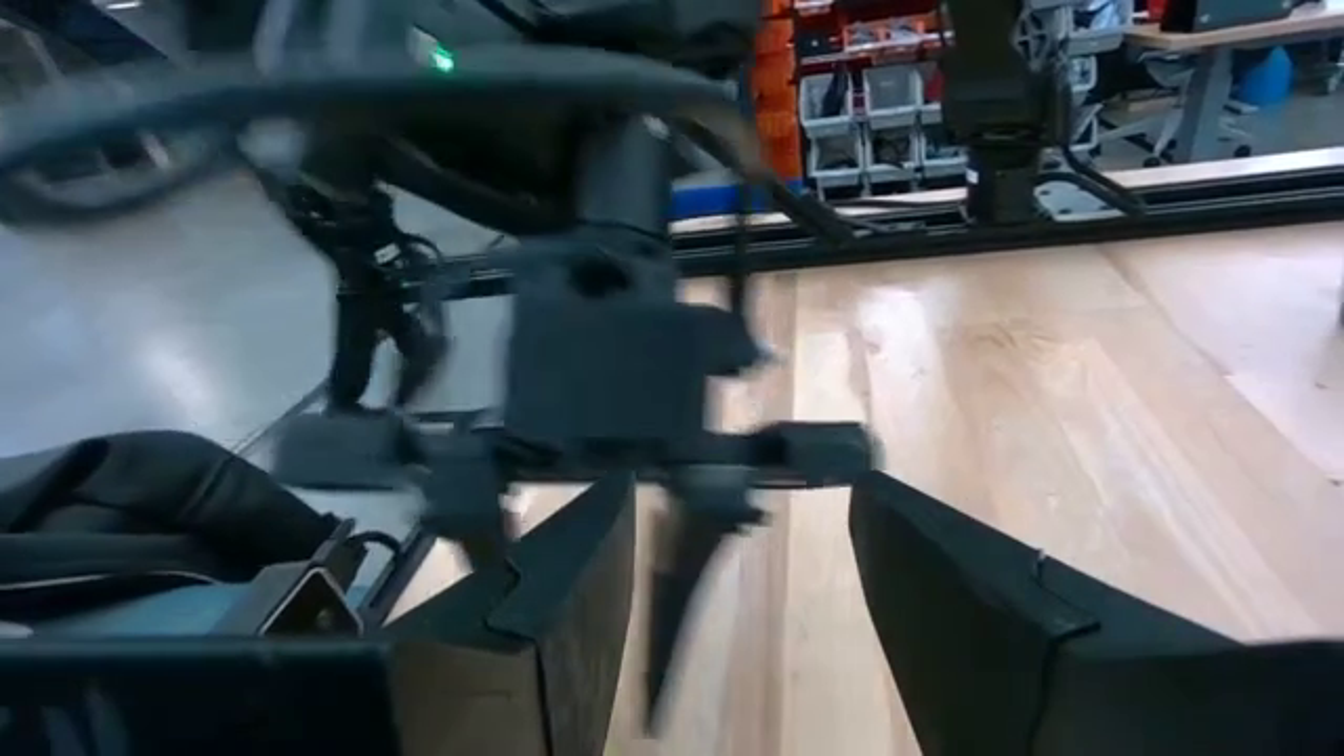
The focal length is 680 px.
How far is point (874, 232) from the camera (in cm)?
58.5
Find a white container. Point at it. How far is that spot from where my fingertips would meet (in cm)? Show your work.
Where the fingertips would meet: at (746, 498), depth ≈ 10.9 cm
White container: at (893, 85), depth ≈ 213.5 cm
Ahead = object depth - fingertip depth = 213.5 - 10.9 = 202.6 cm
Right of the fingertips ≈ 66.2 cm
Down from the fingertips ≈ -95.7 cm
Total distance = √(ahead² + right² + down²) = √(202.6² + 66.2² + (-95.7)²) = 233.6 cm
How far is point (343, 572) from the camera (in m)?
0.298
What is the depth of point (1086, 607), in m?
0.062
